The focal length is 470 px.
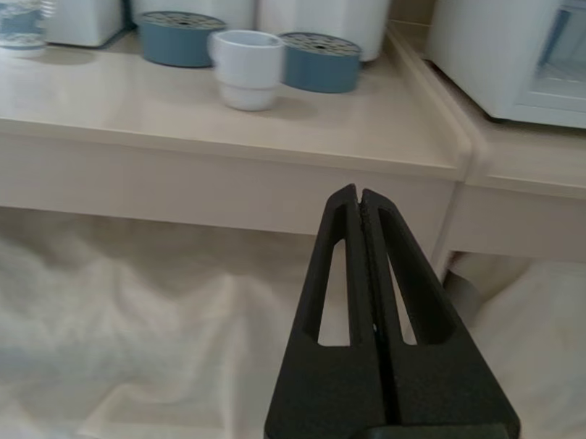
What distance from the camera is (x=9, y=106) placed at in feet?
1.58

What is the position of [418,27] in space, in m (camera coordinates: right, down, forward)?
(0.271, -0.415, 1.010)

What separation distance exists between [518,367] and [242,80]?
0.64 metres

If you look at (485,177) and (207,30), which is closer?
(485,177)

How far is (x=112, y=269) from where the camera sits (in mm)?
724

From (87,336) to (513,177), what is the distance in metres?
0.65

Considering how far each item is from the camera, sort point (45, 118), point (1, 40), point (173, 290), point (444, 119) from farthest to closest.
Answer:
1. point (173, 290)
2. point (1, 40)
3. point (444, 119)
4. point (45, 118)

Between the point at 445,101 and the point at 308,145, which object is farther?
the point at 445,101

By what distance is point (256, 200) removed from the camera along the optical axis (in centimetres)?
50.8

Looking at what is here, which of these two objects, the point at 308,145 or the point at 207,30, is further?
the point at 207,30

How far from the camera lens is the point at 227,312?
72.3cm

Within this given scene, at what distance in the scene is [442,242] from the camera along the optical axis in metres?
0.54

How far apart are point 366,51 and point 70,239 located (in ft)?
1.80

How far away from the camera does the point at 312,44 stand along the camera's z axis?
25.89 inches

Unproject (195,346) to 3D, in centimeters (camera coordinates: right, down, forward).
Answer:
(-14.8, 19.4, 73.5)

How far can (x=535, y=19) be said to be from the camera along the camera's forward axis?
20.31 inches

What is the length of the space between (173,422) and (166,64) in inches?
20.90

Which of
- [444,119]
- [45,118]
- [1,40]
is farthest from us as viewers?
[1,40]

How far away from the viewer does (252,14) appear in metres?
0.76

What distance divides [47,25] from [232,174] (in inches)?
14.71

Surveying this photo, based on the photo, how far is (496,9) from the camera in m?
0.59

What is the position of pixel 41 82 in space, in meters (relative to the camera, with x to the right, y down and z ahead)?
(-0.281, -0.155, 0.549)

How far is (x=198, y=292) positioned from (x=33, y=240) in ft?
0.94
